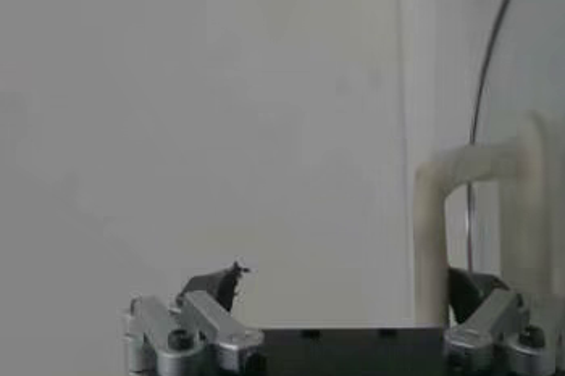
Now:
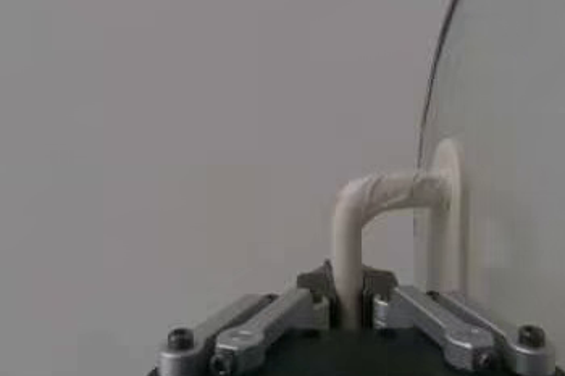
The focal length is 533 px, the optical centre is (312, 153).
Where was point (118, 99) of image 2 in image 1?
out of view
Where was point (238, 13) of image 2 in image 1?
[6, 76]
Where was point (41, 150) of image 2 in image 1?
out of view
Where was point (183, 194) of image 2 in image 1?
out of view
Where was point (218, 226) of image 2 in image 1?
out of view
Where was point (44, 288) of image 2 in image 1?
out of view
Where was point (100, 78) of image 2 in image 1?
out of view
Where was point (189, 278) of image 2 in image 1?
out of view
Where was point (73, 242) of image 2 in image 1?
out of view
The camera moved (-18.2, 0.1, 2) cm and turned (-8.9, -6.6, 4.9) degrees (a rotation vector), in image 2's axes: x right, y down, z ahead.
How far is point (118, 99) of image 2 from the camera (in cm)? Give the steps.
Match in image 1: out of view, so can't triangulate
Depth ≈ 54.4 cm
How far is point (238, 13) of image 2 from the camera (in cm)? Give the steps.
Match in image 1: (6, 76)
Lens distortion: small
Corrected for the turn = (6, 76) rotated by (8.9, 6.6, -4.9) degrees = (67, 20)
Shift in x = 67 - 238 = -171 px
Pixels from centre = 67 - 312 = -245 px
Depth = (focal length · move right - pixels from centre · move ahead) / shift = (533 · (-18.2) - (-245) · 2) / (-171) = (-9700.6 - (-490)) / (-171) = -9210.6 / (-171) = 53.9 cm
